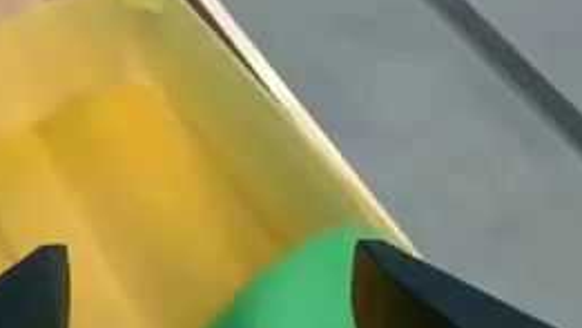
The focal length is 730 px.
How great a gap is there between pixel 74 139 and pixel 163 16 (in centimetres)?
7.7

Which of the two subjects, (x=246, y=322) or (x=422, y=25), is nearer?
(x=246, y=322)

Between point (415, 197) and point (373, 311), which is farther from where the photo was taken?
point (415, 197)

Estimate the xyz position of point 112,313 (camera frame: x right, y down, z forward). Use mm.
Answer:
(-80, 67, 318)

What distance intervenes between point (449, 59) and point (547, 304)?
1.961ft

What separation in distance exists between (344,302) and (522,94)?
1554 millimetres

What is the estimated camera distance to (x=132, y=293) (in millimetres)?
326

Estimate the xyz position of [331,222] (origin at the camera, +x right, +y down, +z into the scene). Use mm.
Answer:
(17, 27, 348)

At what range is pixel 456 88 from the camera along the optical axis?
1.688 m

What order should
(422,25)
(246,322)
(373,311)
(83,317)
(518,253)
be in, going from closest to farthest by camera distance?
(373,311), (246,322), (83,317), (518,253), (422,25)

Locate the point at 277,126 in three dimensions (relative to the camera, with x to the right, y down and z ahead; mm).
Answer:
(-8, -18, 344)

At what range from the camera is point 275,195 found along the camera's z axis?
0.369 metres

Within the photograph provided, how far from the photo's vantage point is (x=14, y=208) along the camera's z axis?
0.334 m

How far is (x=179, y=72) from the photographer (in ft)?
1.248

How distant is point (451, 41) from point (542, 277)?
59.7 centimetres

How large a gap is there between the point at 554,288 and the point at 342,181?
1.222m

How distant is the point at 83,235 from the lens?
1.102 ft

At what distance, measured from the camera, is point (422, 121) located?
161.0 cm

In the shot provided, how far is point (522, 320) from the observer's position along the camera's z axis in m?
0.085

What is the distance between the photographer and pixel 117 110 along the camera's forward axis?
14.97 inches

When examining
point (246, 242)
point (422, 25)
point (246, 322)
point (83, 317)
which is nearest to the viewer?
point (246, 322)

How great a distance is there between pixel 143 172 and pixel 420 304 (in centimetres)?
28.9
